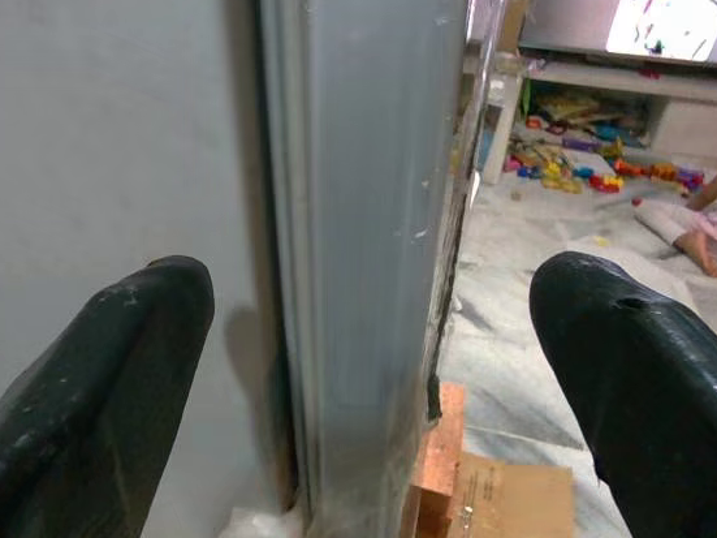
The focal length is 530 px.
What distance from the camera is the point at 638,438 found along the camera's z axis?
0.236ft

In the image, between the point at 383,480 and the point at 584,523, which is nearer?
the point at 383,480

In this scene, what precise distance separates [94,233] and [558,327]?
0.112m

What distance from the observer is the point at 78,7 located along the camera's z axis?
0.325 ft

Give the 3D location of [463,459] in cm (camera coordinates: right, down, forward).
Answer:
(19.2, 34.9, 98.6)

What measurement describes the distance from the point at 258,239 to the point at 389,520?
120 mm

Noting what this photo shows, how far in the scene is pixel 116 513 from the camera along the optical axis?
66 millimetres

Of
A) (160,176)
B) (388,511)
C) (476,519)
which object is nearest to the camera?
(160,176)

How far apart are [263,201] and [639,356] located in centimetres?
8.1

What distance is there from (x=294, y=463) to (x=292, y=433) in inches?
0.69

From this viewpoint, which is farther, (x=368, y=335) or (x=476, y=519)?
(x=476, y=519)

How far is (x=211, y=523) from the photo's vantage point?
0.723ft

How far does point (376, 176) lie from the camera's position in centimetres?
11.0

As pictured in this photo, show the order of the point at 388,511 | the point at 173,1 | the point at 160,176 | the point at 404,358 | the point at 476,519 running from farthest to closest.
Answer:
the point at 476,519, the point at 388,511, the point at 404,358, the point at 160,176, the point at 173,1

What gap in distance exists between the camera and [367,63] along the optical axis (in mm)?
97

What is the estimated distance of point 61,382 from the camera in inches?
2.36

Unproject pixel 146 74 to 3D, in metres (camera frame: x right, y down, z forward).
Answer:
(-0.043, -0.039, 0.105)

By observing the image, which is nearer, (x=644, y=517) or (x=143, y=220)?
(x=644, y=517)

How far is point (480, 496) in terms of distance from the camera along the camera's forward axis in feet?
3.062

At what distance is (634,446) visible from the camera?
73 mm

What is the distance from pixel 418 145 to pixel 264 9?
0.038 m

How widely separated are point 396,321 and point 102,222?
0.256 feet

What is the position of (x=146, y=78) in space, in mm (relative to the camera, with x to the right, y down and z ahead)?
(-43, -39, 105)
